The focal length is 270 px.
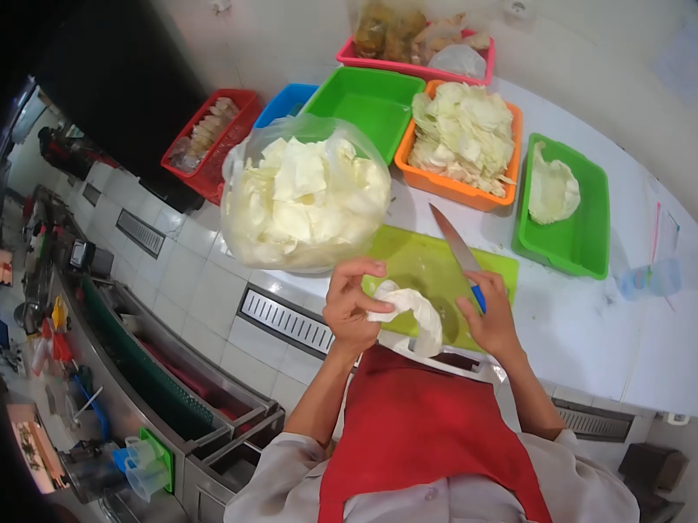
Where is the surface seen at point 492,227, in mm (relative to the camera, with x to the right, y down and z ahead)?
(309, -79, 522)

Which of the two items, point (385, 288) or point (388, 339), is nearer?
point (385, 288)

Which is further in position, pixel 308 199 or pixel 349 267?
pixel 308 199

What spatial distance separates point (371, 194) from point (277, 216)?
5.64 inches

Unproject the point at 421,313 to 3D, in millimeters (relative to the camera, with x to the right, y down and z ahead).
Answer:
(81, 59, 289)

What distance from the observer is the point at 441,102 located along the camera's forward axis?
0.411 metres

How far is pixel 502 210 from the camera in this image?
51.8cm

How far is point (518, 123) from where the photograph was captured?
47.4 centimetres

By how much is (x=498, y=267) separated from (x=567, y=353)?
262 millimetres

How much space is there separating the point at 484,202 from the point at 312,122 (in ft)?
1.277

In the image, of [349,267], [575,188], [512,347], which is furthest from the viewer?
[575,188]

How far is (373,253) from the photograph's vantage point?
538mm

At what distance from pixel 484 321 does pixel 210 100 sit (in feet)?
6.714

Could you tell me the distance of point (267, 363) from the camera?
1572 mm

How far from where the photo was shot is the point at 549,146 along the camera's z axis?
1.512ft

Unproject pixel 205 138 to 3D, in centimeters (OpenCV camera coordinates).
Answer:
(-97.8, -80.8, 145.8)

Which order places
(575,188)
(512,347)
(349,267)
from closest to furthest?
(349,267) < (512,347) < (575,188)

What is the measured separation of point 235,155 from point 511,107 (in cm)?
59.7

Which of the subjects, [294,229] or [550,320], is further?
[550,320]

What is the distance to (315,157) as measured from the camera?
1.143 feet

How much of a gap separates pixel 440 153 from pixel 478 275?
8.64 inches

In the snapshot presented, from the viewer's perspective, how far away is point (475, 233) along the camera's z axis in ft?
1.728

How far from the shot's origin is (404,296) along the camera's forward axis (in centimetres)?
29.2
